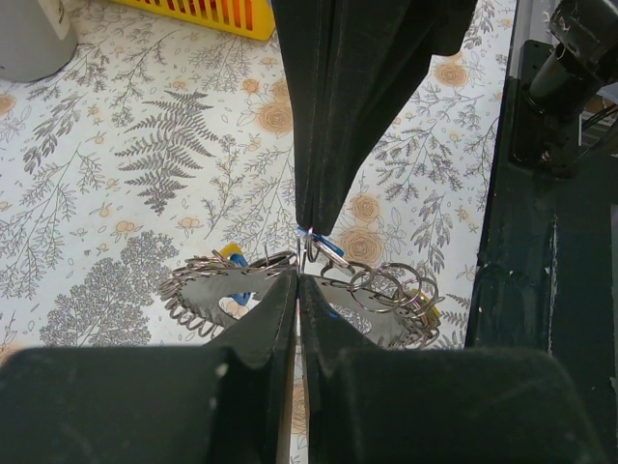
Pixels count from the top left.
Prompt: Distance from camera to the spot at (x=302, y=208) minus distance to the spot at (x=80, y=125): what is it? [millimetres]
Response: -270

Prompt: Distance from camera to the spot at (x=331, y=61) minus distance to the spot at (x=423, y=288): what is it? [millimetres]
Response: -234

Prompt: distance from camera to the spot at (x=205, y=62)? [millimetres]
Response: 445

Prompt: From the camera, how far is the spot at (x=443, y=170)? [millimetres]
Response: 394

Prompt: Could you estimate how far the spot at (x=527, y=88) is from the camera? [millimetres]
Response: 432

